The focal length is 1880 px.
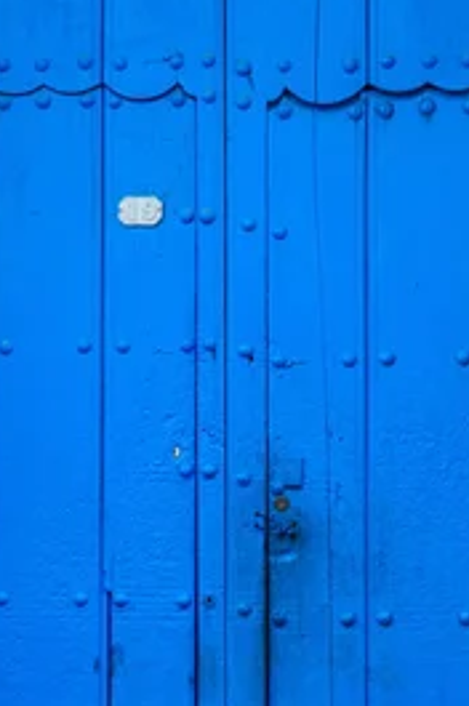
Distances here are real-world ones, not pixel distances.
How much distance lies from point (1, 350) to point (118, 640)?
0.58 metres

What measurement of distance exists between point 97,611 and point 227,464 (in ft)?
1.19

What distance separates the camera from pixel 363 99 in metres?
3.44

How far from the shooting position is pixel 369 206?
344 cm

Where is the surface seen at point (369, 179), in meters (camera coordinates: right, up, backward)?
(0.25, 0.32, -3.44)

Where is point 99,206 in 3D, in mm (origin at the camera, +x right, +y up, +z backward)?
(-250, 272, -3489)

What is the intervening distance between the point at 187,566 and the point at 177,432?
246 mm

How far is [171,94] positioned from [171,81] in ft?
0.08

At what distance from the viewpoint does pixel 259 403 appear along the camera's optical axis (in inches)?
136

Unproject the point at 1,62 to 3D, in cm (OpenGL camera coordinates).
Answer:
(-44, 54, -351)

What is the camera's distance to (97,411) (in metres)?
3.50

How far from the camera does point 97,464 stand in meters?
3.50

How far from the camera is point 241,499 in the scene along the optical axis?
3.48 meters

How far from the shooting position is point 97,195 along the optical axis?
11.4ft

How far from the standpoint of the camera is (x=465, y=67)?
341 cm

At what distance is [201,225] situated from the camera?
3.47 meters
